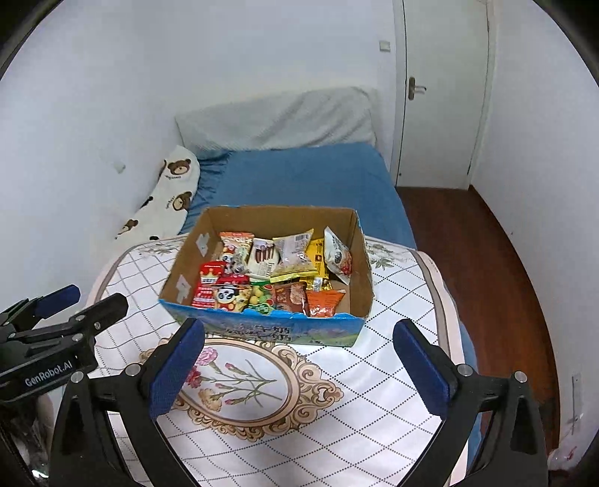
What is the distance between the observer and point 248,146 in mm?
1582

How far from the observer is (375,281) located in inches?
17.67

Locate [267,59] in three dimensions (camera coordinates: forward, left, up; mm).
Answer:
(1124, 211, 1305)

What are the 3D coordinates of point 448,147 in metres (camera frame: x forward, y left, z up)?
(1.538, -1.303, 0.926)

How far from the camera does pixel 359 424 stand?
0.29 m

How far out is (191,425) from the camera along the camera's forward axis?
30.4 cm

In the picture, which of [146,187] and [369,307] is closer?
[369,307]

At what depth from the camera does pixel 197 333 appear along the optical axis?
99mm

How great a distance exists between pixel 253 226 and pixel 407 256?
0.38 meters

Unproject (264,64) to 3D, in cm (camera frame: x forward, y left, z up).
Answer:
(115.8, 23.0, 127.5)

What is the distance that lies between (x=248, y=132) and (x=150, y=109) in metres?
0.76

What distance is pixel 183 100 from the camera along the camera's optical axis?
1300mm

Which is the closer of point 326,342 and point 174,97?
point 326,342

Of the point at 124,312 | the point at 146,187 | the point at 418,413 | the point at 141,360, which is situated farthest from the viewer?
the point at 146,187

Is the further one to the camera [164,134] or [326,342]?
[164,134]

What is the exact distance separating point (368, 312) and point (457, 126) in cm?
199.0

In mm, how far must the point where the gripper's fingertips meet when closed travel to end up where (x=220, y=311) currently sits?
213

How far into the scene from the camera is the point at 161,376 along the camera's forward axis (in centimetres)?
6.4

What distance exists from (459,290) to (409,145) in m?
1.20

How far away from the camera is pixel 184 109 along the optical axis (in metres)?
1.36

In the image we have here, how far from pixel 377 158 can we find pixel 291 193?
2.180 ft

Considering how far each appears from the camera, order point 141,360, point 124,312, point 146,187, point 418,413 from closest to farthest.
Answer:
1. point 124,312
2. point 418,413
3. point 141,360
4. point 146,187

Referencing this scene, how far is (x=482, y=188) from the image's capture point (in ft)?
5.27

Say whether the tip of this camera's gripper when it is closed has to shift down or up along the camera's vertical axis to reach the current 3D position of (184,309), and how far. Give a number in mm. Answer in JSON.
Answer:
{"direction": "down", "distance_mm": 52}

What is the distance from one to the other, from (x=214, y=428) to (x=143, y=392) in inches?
14.92

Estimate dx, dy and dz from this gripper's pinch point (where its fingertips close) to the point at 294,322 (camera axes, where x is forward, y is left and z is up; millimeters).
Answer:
(180, 7, -58)

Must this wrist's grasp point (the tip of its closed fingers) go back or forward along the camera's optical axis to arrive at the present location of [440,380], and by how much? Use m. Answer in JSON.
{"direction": "back", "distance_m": 0.068}
